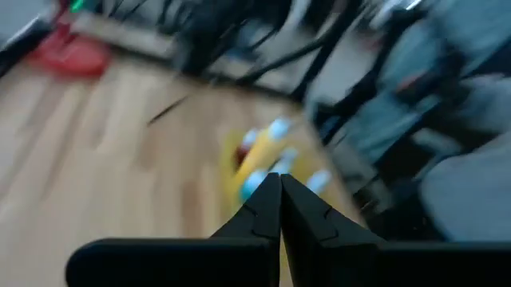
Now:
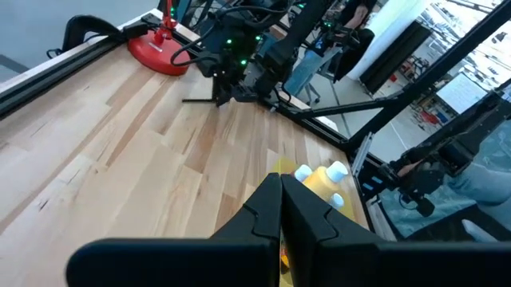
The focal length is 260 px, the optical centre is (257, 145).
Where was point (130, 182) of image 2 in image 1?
[78, 203]
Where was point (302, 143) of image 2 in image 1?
[250, 107]
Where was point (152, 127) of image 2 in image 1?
[85, 140]
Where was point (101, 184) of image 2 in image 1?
[44, 216]
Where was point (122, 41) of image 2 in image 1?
[18, 55]
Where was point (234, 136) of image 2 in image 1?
[178, 122]
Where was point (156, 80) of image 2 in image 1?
[75, 89]
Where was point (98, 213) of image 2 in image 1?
[51, 245]
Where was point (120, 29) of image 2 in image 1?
[10, 42]
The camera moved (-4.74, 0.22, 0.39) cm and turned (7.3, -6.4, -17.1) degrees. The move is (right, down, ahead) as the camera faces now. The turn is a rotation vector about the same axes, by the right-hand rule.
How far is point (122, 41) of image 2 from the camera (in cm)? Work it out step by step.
Same point in image 1: (18, 55)
Lens distortion: small
With the camera's turn undone = (18, 55) rotated by (-7.3, 6.4, 17.1) degrees = (102, 43)
Shift in x = 102 - 122 = -20 px
Pixels from centre = 102 - 257 = -155 px
Depth = (focal length * move right - pixels from centre * move ahead) / shift = (260 * (-4.74) - (-155) * 0.39) / (-20) = (-1232.4 - (-60.45)) / (-20) = -1171.95 / (-20) = 58.6 cm
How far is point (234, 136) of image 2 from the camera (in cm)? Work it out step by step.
Same point in image 1: (178, 122)
Lens distortion: small
With the camera's turn undone = (178, 122) rotated by (-7.3, 6.4, 17.1) degrees = (214, 138)
Shift in x = 214 - 234 = -20 px
Pixels from centre = 214 - 257 = -43 px
Depth = (focal length * move right - pixels from centre * move ahead) / shift = (260 * (-4.74) - (-43) * 0.39) / (-20) = (-1232.4 - (-16.77)) / (-20) = -1215.63 / (-20) = 60.8 cm
